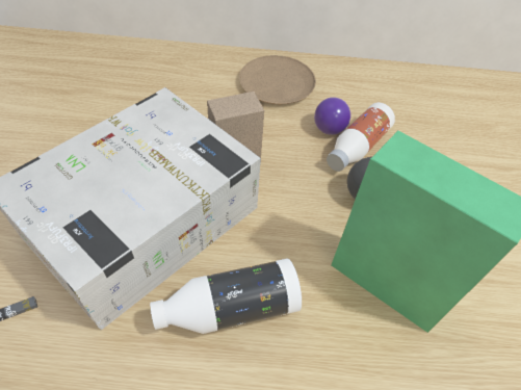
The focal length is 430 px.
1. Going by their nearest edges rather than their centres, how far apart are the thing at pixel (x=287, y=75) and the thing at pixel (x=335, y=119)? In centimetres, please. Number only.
4.5
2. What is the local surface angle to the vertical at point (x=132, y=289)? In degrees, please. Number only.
0
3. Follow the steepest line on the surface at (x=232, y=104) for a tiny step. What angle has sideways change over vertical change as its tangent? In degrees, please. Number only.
90
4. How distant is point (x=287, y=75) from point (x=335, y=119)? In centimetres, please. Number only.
17.4
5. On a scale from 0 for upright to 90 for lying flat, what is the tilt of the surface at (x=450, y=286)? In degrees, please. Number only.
0
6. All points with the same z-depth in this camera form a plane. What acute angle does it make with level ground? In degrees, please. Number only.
39
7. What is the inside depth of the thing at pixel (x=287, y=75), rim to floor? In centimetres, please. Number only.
0.9
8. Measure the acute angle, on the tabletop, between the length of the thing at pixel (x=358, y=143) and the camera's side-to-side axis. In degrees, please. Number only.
51
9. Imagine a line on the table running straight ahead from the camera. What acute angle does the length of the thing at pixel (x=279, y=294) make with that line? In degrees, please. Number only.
71
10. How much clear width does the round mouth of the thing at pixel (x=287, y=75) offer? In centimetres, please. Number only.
12.9
